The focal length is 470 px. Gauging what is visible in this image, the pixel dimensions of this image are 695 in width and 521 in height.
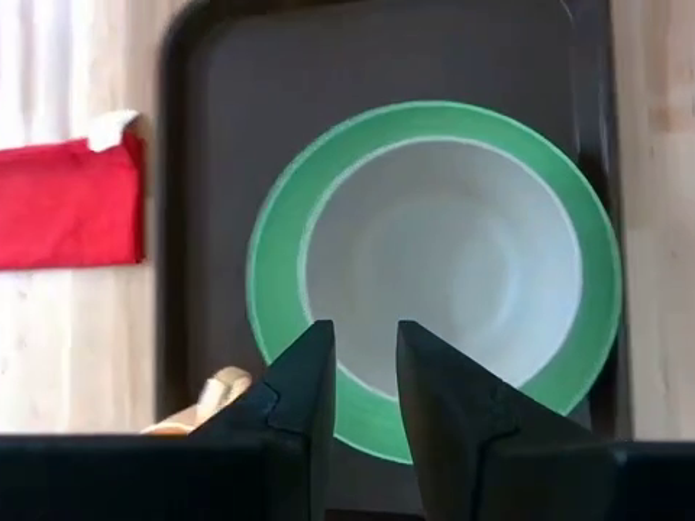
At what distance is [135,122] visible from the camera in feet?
1.378

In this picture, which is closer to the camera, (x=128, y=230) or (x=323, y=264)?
(x=323, y=264)

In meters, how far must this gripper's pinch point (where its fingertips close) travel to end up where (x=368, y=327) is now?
0.235

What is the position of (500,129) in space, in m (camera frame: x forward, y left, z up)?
(0.327, -0.105, 0.090)

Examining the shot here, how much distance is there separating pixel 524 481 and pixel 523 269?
0.975ft

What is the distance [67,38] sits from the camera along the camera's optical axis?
439 mm

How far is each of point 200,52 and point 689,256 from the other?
1.385 feet

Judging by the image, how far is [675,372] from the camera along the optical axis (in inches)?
13.18

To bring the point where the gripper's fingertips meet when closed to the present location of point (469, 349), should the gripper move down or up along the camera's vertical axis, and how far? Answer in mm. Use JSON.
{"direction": "down", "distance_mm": 45}

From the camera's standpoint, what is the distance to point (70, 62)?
437mm

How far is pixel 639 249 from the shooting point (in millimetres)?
345

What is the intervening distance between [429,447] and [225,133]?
0.367 metres

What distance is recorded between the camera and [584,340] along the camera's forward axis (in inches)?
12.34

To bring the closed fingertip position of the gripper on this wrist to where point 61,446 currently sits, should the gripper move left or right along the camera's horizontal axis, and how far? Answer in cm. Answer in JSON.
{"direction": "left", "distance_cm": 2.7}

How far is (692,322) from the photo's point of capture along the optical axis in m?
0.336

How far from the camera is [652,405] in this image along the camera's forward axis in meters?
0.336

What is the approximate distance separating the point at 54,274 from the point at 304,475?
45.0 cm

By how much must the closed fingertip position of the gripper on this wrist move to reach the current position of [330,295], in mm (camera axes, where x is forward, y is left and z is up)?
(216, 18, -5)

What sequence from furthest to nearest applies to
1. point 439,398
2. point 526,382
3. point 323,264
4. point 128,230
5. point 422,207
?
point 128,230, point 422,207, point 323,264, point 526,382, point 439,398

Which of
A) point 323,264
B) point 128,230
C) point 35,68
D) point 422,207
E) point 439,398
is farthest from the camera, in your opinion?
point 35,68

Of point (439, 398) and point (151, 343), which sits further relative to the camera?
point (151, 343)

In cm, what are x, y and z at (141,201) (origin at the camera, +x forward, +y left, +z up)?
(40.7, 18.3, 5.2)

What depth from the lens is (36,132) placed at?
0.439m

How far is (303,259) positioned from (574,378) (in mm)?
193

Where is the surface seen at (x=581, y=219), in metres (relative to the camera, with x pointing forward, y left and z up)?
(0.320, -0.157, 0.028)

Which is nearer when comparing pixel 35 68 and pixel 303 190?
pixel 303 190

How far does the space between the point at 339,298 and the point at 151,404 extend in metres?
0.205
